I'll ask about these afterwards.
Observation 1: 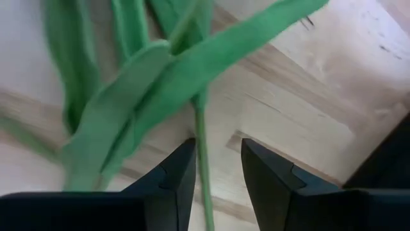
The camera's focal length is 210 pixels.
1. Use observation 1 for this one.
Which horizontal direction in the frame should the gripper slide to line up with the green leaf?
Left
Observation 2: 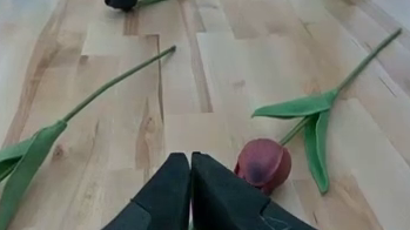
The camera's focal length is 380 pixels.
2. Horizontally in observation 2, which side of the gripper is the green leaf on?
Left
